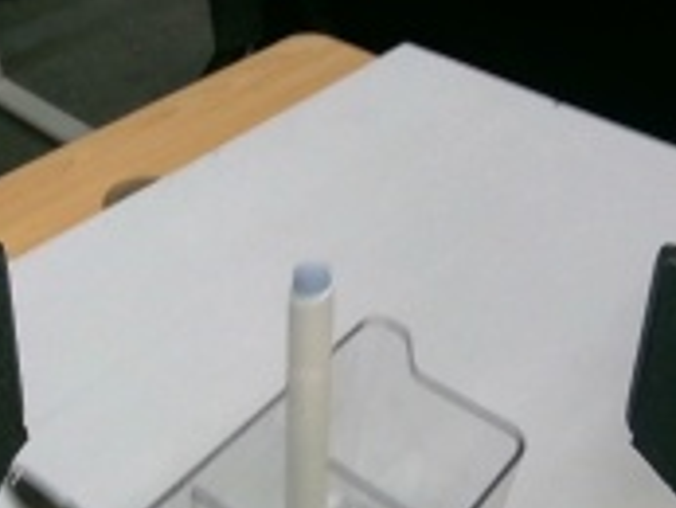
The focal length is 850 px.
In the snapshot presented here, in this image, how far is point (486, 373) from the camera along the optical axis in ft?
1.30

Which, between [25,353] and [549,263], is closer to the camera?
[25,353]

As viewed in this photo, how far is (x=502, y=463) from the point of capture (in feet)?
0.88

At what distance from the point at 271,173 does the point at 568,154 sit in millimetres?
184

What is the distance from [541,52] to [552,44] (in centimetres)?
1.8

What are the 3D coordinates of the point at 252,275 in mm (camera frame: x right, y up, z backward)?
(-46, -12, -443)

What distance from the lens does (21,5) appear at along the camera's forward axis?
7.388ft

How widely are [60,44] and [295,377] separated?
79.70 inches

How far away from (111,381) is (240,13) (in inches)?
49.17

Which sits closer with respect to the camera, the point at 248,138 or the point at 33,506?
the point at 33,506

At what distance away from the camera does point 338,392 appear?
27.4 cm

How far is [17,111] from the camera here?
1.79 m

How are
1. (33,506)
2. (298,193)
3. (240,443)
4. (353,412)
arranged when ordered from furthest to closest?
1. (298,193)
2. (353,412)
3. (240,443)
4. (33,506)

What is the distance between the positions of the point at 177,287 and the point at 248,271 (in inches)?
1.50

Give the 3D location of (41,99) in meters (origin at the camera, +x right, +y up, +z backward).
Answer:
(-0.650, 0.336, -1.840)

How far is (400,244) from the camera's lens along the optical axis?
469mm

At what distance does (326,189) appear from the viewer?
507 millimetres

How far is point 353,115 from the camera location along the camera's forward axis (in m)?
0.57

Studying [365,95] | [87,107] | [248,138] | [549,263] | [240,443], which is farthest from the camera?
[87,107]

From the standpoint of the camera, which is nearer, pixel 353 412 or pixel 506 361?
pixel 353 412

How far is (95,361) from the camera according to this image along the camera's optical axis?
0.39 meters

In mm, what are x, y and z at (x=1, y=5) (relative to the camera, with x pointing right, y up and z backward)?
(-896, 659, -2251)

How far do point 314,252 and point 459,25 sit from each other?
0.55 metres
